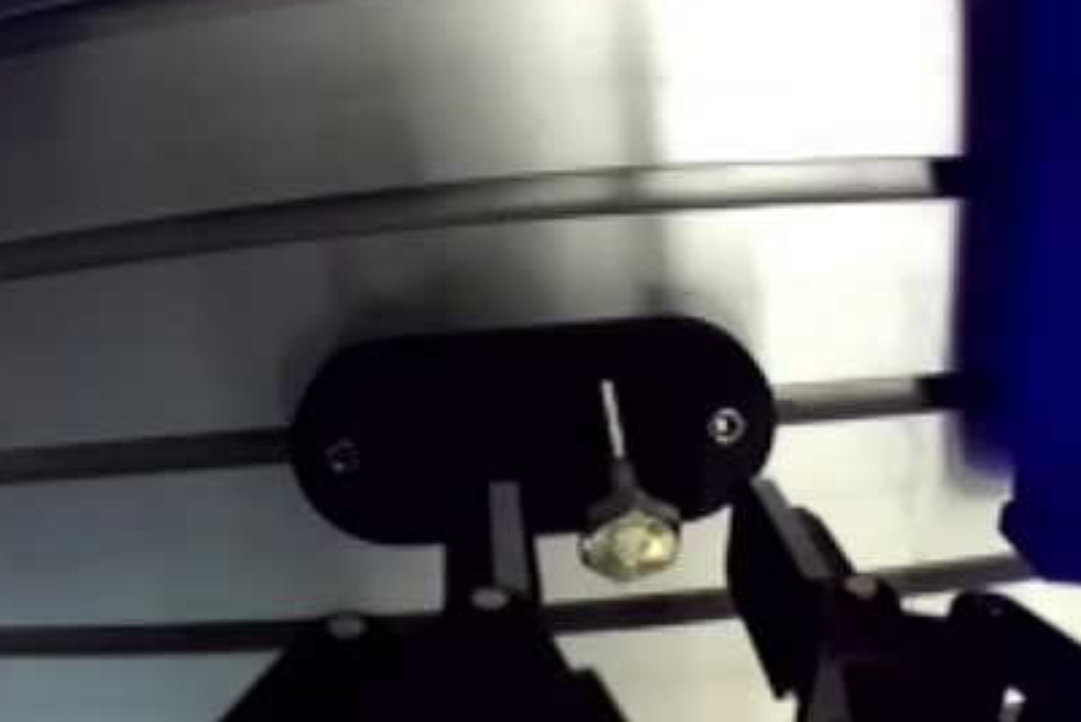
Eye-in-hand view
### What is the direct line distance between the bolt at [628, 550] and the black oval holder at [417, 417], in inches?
2in

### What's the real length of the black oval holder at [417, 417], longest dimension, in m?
0.10m

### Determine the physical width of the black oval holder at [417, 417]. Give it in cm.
4cm

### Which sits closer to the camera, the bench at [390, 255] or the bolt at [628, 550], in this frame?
the bolt

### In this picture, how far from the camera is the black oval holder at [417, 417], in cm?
22cm

